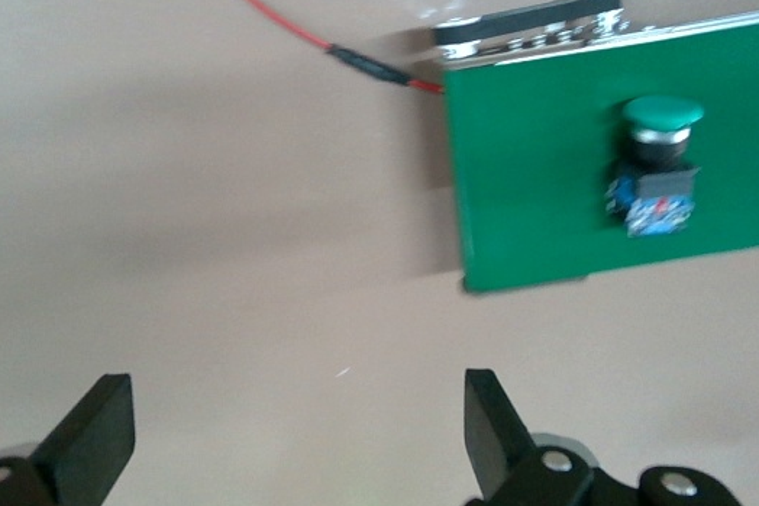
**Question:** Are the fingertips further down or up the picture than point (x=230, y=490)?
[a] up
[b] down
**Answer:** a

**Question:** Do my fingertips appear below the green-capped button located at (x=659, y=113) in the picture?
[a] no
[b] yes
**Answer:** b

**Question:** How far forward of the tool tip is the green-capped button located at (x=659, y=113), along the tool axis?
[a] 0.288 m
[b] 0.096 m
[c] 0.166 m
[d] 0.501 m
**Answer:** c

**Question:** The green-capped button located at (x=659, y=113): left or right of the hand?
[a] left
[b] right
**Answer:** b

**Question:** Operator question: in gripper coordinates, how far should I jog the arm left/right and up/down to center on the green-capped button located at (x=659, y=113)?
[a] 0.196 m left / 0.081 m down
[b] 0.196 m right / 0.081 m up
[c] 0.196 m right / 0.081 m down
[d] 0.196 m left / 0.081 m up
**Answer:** b

